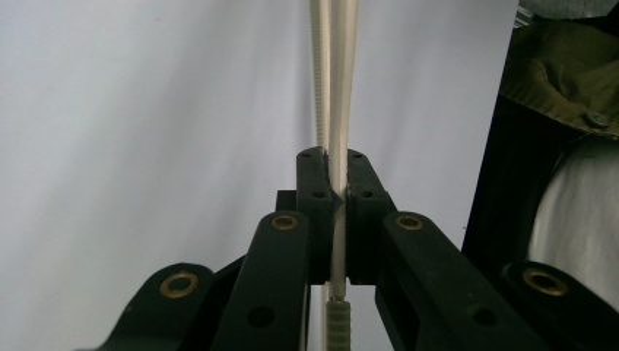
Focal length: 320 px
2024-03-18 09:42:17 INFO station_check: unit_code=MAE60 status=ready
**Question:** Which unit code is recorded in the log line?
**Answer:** The unit code is MAE60.

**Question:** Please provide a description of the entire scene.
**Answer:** A black gripper with brass-coloured rings at its joints closes around a pale, cord-like item that has a ribbed section at its lower end. Behind it is a plain, whitish surface. Dark and olive-coloured fabric is visible along the right side.

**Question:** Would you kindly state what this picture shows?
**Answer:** The picture shows the jaws of a black mechanical gripper around a pale, cord-like item in front of a whitish surface.

**Question:** 50 centimetres — is point (416, 92) closer than that to the camera? (yes/no)
**Answer:** Yes.

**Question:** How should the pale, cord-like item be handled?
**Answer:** It should be held gently, without sharp bending or forceful pulling.

**Question:** What's the depth of the point @ (343, 88) in this frame in centimeters? Digits only.
**Answer:** 8.6

